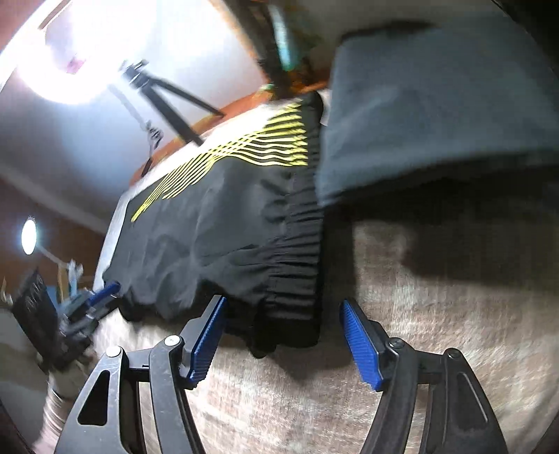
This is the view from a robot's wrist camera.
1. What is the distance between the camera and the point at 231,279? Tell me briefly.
The depth is 13.4cm.
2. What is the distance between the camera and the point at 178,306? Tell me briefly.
The depth is 17.2cm.
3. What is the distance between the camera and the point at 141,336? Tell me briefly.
The depth is 21.9cm.
